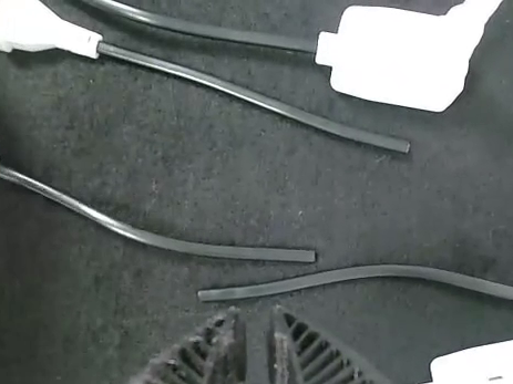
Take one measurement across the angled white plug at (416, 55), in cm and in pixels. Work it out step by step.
Physical size ≈ 5.8 cm
Endpoints: (316, 55), (471, 55)
Size in the image = 471 - 316 = 155 px
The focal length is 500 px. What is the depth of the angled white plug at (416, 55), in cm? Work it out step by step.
Distance = focal length × physical size / size in the image = 500 × 5.8 / 155 = 18.7 cm
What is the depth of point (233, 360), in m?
0.12
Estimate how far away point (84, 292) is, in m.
0.20
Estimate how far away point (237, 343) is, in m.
0.12
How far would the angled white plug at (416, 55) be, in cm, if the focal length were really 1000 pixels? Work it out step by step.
Distance = focal length × physical size / size in the image = 1000 × 5.8 / 155 = 37.4 cm
